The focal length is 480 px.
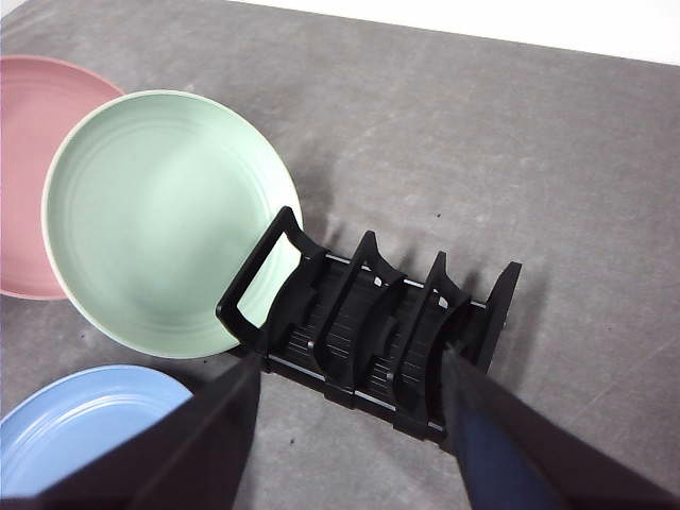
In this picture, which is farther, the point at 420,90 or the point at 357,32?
the point at 357,32

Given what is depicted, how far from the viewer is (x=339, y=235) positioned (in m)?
0.457

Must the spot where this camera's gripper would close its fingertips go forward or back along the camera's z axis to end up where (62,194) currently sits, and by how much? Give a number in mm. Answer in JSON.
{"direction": "forward", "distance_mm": 186}

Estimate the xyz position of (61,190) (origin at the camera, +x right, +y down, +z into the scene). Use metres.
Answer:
(-0.184, -0.040, 0.308)

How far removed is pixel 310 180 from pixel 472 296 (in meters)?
0.216

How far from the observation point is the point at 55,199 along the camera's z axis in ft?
1.000

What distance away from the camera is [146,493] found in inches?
2.68

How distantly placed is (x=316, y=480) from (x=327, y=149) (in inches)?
13.13

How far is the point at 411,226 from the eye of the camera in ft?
1.484

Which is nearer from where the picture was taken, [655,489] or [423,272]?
[655,489]

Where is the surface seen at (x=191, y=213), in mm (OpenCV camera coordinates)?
(-125, -32, 384)

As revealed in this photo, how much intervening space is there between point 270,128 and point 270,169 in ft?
0.528

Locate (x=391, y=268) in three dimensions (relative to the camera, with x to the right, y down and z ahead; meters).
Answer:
(0.035, 0.012, 0.390)

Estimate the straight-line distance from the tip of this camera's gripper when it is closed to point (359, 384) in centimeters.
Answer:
23.8

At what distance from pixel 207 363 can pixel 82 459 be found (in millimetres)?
110

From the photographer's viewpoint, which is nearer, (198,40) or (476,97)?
(476,97)

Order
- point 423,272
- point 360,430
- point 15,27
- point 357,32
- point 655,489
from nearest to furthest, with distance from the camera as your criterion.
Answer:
point 655,489
point 360,430
point 423,272
point 357,32
point 15,27

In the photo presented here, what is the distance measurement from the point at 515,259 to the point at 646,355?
12.0 cm

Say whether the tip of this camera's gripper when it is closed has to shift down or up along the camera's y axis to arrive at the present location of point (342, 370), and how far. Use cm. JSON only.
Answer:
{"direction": "down", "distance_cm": 5.6}

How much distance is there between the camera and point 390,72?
1.939 feet

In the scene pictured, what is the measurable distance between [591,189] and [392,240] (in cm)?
19.3

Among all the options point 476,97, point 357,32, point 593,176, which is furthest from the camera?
point 357,32

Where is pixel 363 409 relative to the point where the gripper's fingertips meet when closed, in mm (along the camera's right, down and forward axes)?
(10, 87, 233)

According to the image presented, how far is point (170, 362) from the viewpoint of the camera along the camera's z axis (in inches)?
15.78

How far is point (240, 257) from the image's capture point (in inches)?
16.07

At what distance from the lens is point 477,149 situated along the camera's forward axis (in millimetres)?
500

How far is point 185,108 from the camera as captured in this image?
36.8 centimetres
